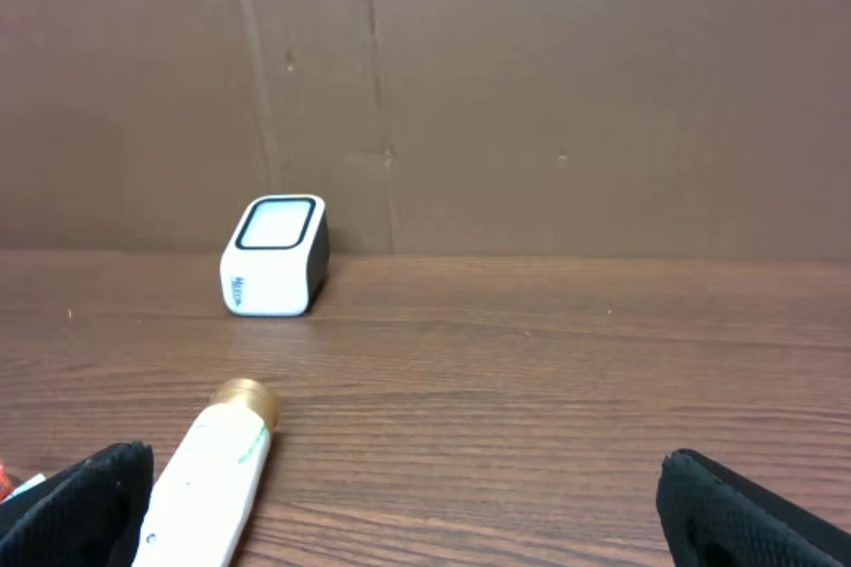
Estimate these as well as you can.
<question>On which side of the white barcode scanner located at <275, 257>, left or right as the camera sees it, should a brace go so it doesn't tip when the gripper pushes it sideways?</question>
<answer>Left.</answer>
<question>By the rule that equal-sized things look smaller with distance, which of two equal-sized objects at these positions would seem smallest, the white tube located at <202, 496> or the white barcode scanner located at <275, 257>?</question>
<answer>The white barcode scanner.</answer>
<question>Does the white barcode scanner located at <275, 257> fail to be farther from the camera than the white tube located at <202, 496>?</question>
<answer>No.</answer>
